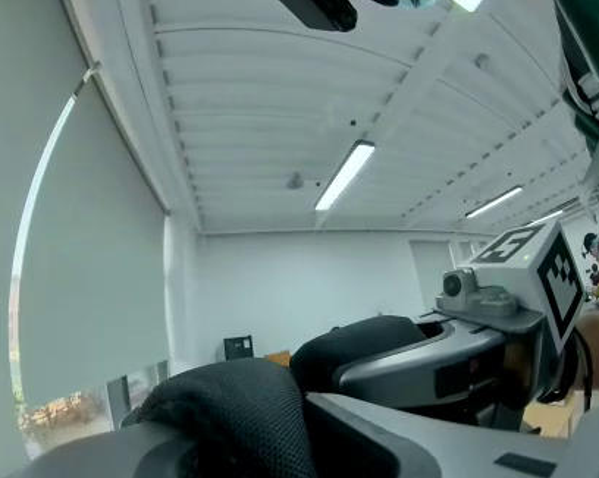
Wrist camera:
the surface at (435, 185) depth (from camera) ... 12.1 feet
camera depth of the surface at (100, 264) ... 3.4 feet
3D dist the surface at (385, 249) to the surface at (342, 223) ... 3.8 feet
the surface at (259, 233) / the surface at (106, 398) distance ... 11.3 feet
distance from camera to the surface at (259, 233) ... 13.5 feet
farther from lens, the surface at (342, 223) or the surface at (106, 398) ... the surface at (342, 223)
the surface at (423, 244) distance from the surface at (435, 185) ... 6.2 feet
